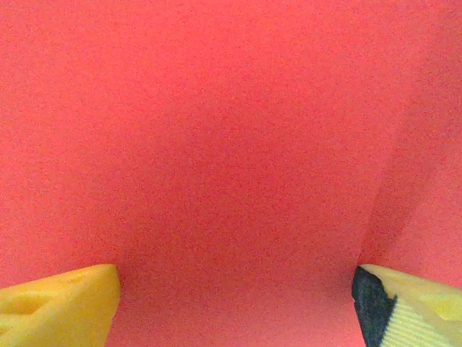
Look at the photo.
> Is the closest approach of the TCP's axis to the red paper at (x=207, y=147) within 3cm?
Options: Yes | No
No
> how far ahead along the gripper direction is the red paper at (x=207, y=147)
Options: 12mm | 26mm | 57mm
12mm
